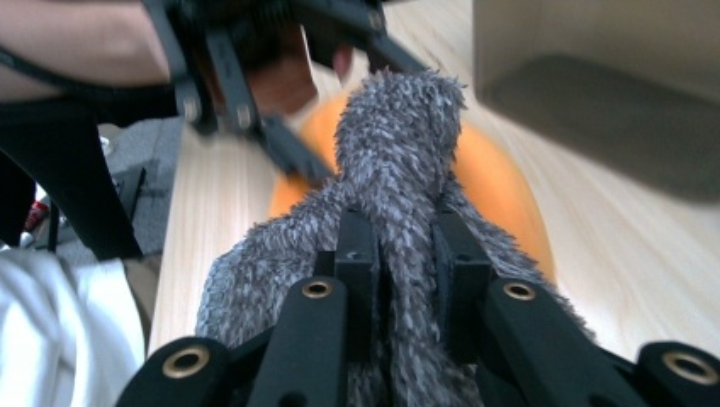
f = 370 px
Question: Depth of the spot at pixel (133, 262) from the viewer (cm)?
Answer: ~35 centimetres

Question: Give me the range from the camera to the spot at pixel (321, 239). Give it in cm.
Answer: ~9 centimetres

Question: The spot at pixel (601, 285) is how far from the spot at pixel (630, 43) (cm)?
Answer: ~23 centimetres

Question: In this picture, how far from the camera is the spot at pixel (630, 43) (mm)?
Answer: ~305 millimetres

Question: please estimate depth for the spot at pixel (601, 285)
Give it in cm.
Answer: ~20 centimetres

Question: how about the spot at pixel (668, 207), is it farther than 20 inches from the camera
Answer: No

